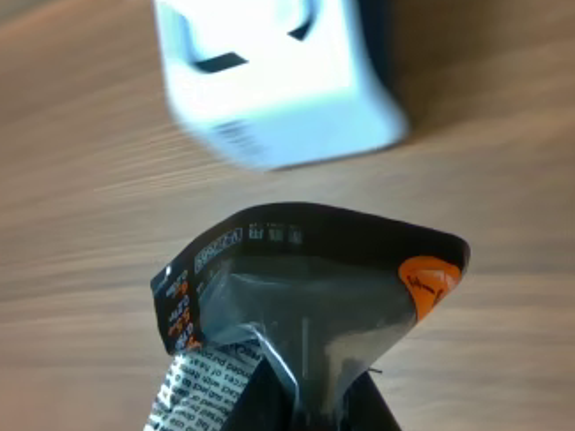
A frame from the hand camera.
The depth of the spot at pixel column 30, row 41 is 18.3 inches.
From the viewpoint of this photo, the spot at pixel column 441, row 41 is 10.0 inches away.
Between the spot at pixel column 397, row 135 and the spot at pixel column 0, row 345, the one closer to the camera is the spot at pixel column 397, row 135.
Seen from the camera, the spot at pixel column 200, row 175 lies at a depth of 12.6 inches.
